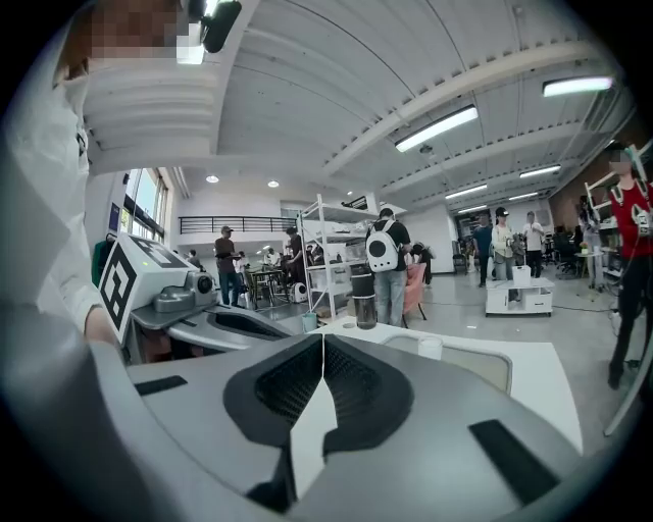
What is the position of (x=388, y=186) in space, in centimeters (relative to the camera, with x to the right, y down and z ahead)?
(182.5, -212.6, 410.6)

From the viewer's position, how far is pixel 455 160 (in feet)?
8.45

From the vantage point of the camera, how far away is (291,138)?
83.71 inches

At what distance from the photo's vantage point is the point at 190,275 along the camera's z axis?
126 mm

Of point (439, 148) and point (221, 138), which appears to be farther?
point (439, 148)

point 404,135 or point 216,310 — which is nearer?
point 216,310

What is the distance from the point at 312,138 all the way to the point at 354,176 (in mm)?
1585

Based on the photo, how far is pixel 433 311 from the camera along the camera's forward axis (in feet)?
6.49

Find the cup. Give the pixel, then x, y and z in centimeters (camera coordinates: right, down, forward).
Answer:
(430, 349), at (22.1, 19.3, 26.3)

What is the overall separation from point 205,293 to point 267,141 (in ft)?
9.43

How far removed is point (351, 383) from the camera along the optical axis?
3.11 inches

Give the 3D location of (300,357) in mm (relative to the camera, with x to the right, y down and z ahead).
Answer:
(-15, 60, 83)

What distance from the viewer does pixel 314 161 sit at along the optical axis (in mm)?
2829

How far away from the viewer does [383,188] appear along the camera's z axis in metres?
4.17

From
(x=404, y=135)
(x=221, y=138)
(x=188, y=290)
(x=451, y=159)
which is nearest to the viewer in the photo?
(x=188, y=290)

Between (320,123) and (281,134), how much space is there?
643mm

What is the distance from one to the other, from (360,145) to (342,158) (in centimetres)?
48.9

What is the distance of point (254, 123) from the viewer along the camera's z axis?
5.444 feet
